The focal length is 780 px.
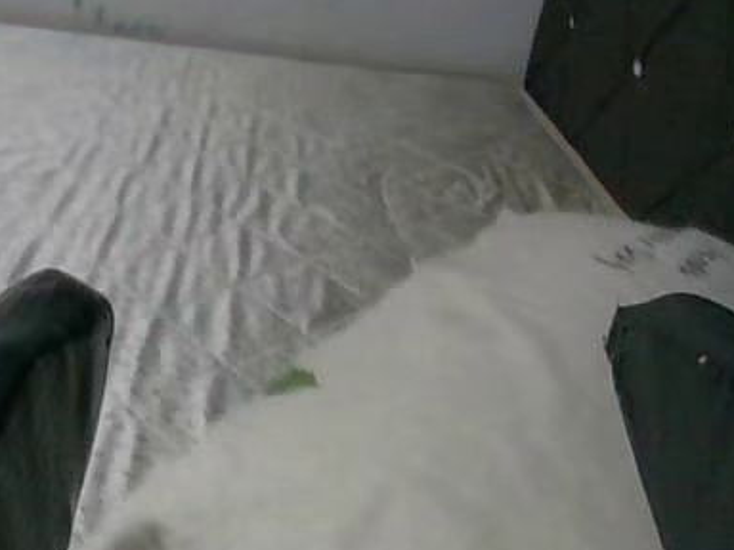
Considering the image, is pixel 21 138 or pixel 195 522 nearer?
pixel 195 522

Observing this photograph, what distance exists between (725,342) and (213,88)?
1.239m

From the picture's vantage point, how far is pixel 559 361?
46.2cm

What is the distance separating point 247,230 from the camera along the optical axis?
87.9 cm

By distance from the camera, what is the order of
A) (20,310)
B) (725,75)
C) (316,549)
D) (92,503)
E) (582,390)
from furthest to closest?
(725,75), (92,503), (582,390), (316,549), (20,310)

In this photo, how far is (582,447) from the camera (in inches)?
16.04

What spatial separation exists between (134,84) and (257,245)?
1.685 ft

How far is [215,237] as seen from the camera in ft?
2.789

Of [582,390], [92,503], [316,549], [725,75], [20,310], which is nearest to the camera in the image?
[20,310]

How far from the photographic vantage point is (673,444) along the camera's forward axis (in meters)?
0.092

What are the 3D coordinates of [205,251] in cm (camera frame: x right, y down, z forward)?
(-17.4, -2.5, 82.3)

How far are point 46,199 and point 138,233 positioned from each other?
128 mm

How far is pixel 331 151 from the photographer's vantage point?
1.103 meters

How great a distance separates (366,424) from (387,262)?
0.460 metres

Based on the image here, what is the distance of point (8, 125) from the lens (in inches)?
39.89

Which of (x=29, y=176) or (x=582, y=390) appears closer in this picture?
(x=582, y=390)

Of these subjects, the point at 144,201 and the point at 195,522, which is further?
the point at 144,201

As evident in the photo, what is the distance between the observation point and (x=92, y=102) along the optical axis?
3.690 ft

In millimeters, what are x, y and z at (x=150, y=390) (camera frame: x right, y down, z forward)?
(-179, 95, 626)

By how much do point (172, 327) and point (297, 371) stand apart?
0.241 m

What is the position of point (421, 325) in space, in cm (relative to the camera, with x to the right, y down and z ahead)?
(3.4, 3.3, 50.7)

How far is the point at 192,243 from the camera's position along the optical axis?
0.833 metres

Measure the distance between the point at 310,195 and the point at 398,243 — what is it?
0.455ft
